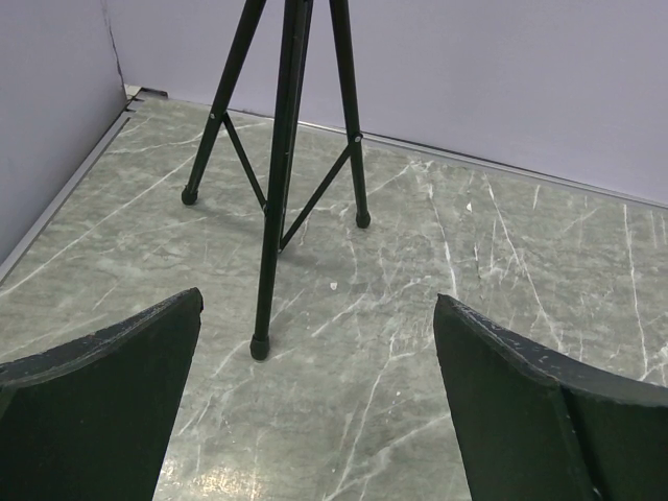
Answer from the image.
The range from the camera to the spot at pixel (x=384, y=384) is 40.3 cm.
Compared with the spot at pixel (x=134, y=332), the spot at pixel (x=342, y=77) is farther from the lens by 22.8 cm.
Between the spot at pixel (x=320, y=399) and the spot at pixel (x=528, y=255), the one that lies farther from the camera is the spot at pixel (x=528, y=255).
